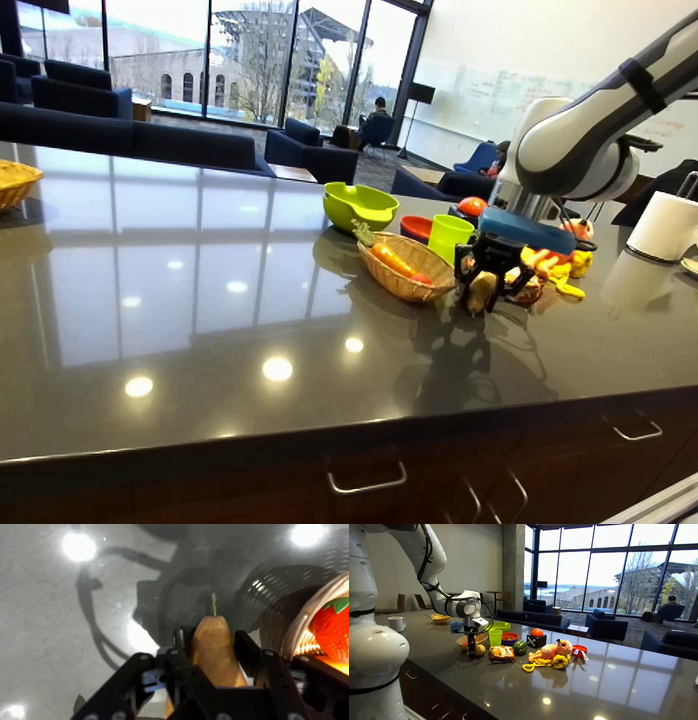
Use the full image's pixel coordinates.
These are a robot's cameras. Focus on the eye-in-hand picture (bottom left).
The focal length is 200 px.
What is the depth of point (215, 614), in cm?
17.6
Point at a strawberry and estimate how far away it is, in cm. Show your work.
Pixel: (332, 632)
Endpoints: (328, 602), (328, 656)
Apparent span = 656 − 602 = 54 px
Physical span ≈ 4.1 cm
Distance from the camera = focal length × physical span / apparent span = 200 × 4.1 / 54 = 15.2 cm
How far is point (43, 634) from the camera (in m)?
0.177
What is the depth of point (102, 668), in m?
0.188
